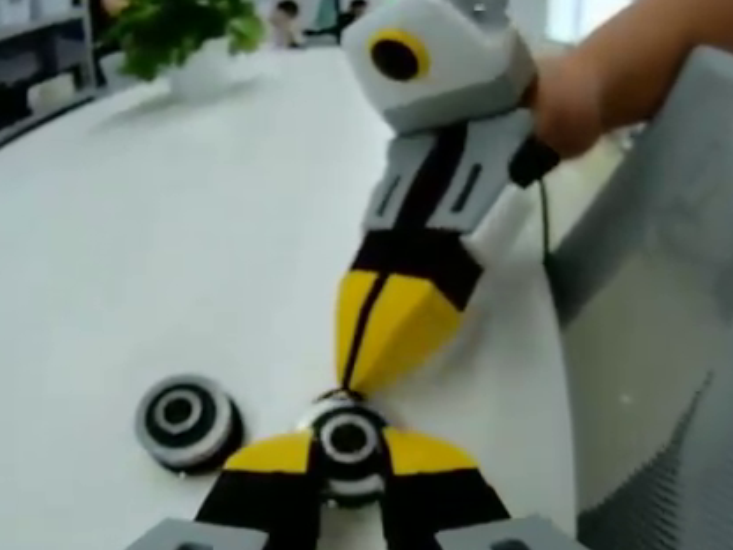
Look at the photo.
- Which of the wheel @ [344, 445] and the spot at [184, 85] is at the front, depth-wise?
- The wheel @ [344, 445].
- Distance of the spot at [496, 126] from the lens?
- 5.4 inches.
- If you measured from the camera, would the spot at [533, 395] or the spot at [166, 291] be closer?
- The spot at [533, 395].
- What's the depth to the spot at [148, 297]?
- 8.1 inches.
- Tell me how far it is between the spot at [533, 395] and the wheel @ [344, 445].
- 3.7 inches.
